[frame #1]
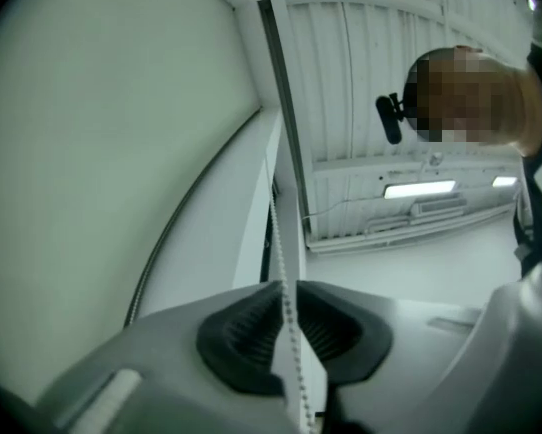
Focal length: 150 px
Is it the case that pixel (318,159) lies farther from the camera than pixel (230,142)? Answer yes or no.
yes

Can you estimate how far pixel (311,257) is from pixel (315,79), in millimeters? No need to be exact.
~2462 millimeters

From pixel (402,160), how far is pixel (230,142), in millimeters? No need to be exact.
Around 1786 millimeters, point to point.

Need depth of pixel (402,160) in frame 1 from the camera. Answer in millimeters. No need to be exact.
1250 millimeters or so.

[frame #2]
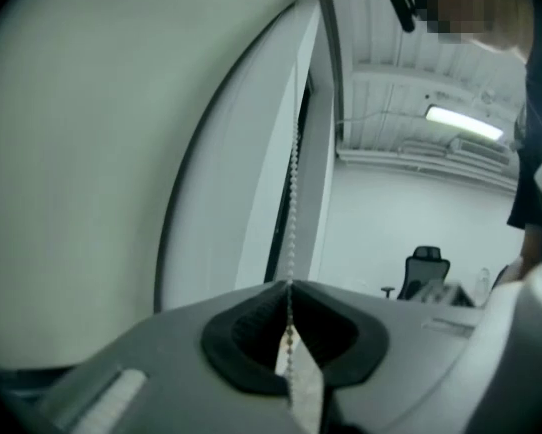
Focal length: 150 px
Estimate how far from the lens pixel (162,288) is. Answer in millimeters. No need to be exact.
Looks like 228 millimeters.

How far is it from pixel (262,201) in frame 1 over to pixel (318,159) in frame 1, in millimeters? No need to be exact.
I'd say 1430 millimeters.

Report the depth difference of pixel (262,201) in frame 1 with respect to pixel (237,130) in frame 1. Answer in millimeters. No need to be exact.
Something like -284 millimeters.

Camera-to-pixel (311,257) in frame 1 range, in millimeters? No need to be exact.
Roughly 2520 millimeters.

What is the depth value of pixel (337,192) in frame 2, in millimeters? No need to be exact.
Roughly 2308 millimeters.

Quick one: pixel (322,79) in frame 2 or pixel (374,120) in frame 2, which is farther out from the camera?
Pixel (374,120) in frame 2, it's more distant.

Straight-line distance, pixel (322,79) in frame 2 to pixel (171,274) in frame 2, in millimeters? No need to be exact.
1688 millimeters

